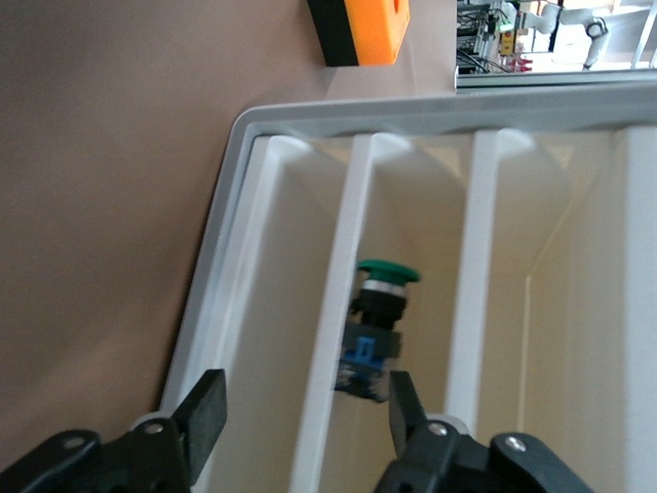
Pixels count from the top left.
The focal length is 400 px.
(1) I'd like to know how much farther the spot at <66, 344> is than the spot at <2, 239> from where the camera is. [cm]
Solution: 2.7
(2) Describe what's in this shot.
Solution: A wrist view shows two gripper fingers over a pale divided bin holding a single push button, with an orange and black object on the brown surface beside it and part of a robot arm visible in the top right.
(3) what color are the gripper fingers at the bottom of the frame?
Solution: The gripper fingers are black.
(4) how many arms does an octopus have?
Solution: An octopus has eight arms.
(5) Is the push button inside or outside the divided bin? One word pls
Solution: Inside
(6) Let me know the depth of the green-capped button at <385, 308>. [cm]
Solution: 22.9
